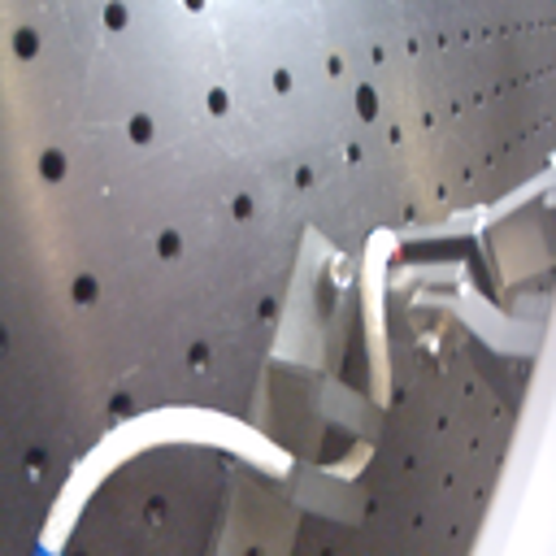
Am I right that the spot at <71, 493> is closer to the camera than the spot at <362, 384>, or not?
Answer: yes
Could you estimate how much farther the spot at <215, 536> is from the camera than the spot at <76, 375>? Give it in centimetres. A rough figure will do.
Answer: Looks like 2 cm.
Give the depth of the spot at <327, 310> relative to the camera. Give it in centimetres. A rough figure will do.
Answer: About 15 cm.
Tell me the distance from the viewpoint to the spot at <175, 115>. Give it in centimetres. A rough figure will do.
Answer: I'd say 12 cm.
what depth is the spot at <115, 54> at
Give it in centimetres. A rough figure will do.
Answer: About 11 cm.
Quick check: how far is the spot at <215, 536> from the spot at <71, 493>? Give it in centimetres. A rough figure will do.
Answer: Close to 5 cm.
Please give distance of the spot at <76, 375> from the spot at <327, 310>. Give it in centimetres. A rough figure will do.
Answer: Roughly 8 cm.
